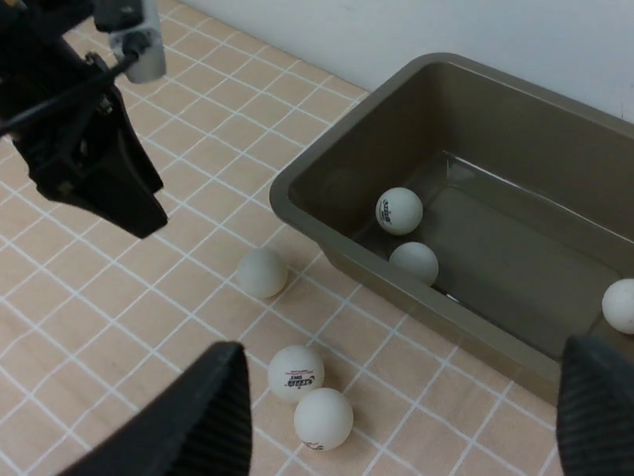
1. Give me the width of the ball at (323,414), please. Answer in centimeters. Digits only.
3.9
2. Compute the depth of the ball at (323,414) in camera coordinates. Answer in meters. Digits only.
0.472
